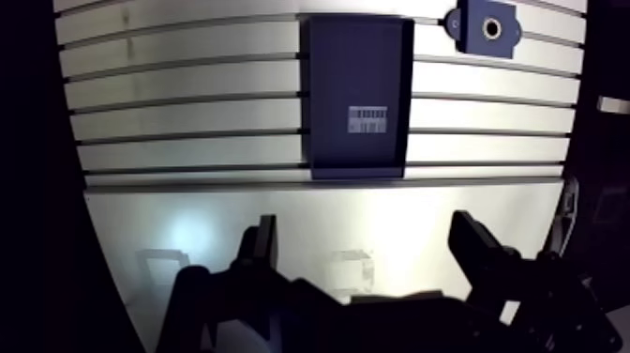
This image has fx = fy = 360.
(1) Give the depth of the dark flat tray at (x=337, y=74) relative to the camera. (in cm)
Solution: Roughly 43.4 centimeters from the viewpoint.
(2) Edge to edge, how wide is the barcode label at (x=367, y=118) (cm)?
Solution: Around 3.5 centimeters across.
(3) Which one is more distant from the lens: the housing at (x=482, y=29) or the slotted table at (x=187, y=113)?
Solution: That's the slotted table.
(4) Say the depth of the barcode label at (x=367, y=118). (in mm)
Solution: That's 459 millimeters.
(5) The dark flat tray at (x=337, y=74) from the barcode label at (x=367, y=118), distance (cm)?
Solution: Around 7.1 centimeters.
